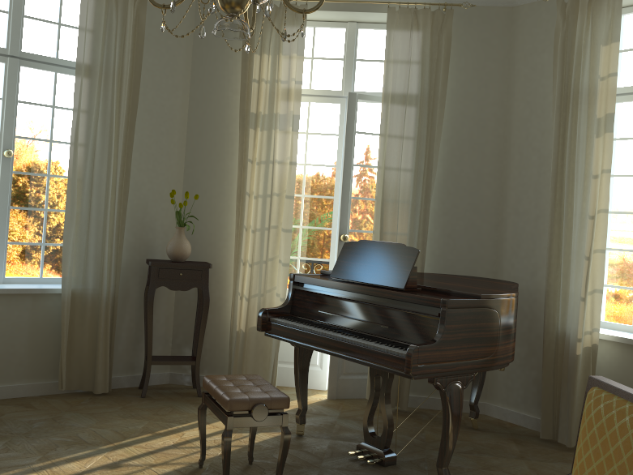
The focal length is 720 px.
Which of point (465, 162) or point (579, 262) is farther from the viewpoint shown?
point (465, 162)

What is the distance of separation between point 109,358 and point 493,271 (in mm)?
3288

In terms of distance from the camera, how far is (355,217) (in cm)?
635

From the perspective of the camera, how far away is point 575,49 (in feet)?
17.7

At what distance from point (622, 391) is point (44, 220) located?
16.6 ft

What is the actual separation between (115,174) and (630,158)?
410cm

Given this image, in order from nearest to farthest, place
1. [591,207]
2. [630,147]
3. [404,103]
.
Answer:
[591,207] → [630,147] → [404,103]

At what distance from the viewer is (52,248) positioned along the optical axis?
612cm

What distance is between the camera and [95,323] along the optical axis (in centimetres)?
588

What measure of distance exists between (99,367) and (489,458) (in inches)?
123

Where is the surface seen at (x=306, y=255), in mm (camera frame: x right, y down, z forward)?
(-89, 167, 6657)

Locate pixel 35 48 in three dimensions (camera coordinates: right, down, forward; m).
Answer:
(-2.33, -1.57, 5.93)

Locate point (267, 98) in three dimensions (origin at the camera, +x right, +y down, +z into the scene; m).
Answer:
(-0.43, -1.20, 6.18)

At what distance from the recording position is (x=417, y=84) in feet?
19.9

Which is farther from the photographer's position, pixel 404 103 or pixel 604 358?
pixel 404 103

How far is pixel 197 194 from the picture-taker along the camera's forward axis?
6105mm

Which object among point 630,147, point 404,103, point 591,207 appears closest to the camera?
point 591,207

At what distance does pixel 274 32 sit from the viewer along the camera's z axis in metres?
6.17

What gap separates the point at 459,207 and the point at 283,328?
2.15m

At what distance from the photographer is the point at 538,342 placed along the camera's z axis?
18.9 ft

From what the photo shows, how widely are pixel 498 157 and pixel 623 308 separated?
1.58m

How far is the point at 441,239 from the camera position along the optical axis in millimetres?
6188
